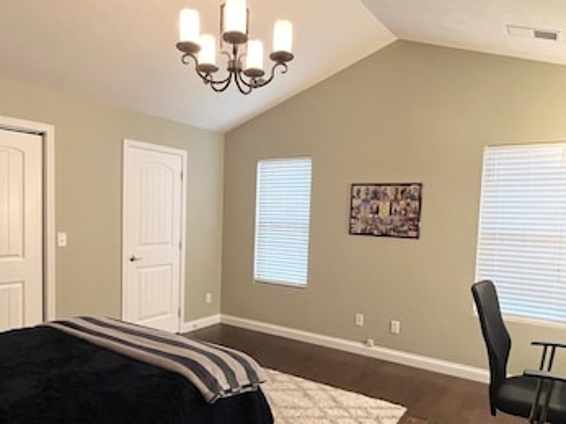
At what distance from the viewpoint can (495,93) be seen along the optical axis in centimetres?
377

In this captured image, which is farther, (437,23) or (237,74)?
(437,23)

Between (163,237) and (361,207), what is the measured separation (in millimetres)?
2102

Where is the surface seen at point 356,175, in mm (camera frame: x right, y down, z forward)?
(723, -345, 4479)

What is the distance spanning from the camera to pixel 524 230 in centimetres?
365

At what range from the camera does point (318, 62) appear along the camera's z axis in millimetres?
4287

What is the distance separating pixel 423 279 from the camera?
13.3 feet

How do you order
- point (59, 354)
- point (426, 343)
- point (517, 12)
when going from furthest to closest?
point (426, 343) > point (517, 12) > point (59, 354)

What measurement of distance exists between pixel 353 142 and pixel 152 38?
81.8 inches

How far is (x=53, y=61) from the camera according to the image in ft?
11.3

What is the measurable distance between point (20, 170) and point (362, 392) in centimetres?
326

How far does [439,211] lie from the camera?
401 centimetres

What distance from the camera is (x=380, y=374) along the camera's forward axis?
3853 millimetres

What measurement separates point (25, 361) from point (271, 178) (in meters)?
3.45

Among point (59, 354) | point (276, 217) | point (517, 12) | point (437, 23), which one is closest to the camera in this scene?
point (59, 354)

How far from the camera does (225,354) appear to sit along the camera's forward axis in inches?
82.0

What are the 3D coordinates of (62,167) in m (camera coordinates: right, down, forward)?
(-1.89, -0.37, 3.87)

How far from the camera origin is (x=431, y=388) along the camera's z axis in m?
3.56

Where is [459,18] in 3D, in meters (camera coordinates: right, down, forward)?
(1.16, -1.26, 3.07)

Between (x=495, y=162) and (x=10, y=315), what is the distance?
4169 mm

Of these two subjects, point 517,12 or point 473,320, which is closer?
point 517,12

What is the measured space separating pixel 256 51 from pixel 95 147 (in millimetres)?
2408
